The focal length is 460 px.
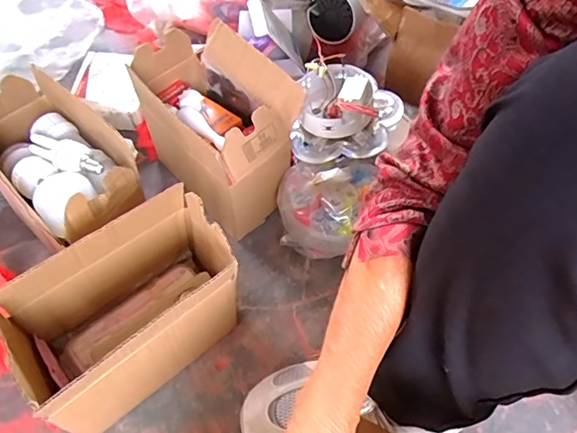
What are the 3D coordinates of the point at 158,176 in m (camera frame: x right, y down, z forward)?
(-0.190, -0.058, 0.676)

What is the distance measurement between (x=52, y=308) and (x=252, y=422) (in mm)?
228

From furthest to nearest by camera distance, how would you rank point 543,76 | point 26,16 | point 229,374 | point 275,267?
point 26,16 > point 275,267 > point 229,374 > point 543,76

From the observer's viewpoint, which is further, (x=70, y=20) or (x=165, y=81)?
(x=70, y=20)

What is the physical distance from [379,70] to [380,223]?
637mm

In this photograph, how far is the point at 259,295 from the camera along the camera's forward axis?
1.934ft

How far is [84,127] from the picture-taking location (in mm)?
532

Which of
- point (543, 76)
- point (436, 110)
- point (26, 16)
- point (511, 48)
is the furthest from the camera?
point (26, 16)

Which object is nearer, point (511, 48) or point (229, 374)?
point (511, 48)

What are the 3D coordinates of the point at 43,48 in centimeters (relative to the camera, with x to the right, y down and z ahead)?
(-39.2, -26.8, 74.4)

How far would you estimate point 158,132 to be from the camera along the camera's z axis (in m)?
0.602

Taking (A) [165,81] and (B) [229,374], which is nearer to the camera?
(B) [229,374]

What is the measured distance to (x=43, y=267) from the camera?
39.1 cm

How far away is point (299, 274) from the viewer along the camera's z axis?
0.608 meters

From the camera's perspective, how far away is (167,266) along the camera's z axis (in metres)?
0.550

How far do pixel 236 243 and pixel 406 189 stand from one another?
0.340 m

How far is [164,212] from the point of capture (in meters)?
0.474

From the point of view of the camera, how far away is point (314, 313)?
0.581 metres

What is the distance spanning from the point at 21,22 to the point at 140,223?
0.509 meters

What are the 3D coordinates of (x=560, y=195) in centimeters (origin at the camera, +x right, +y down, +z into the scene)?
(10.2, -0.8, 17.4)

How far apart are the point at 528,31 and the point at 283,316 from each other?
16.90 inches

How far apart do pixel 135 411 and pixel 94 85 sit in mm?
473

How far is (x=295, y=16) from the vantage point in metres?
0.763
